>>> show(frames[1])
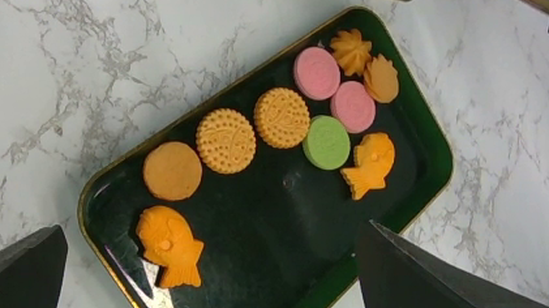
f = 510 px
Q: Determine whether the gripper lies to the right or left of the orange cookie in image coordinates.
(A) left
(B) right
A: (B) right
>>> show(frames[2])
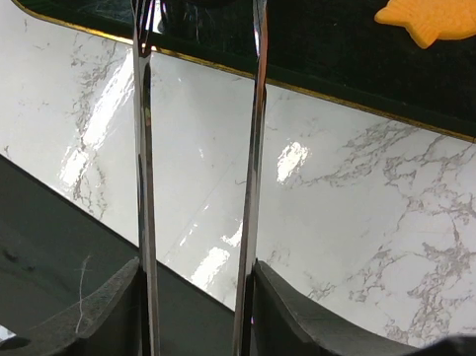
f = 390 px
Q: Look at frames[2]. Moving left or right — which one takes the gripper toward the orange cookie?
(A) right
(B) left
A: (A) right
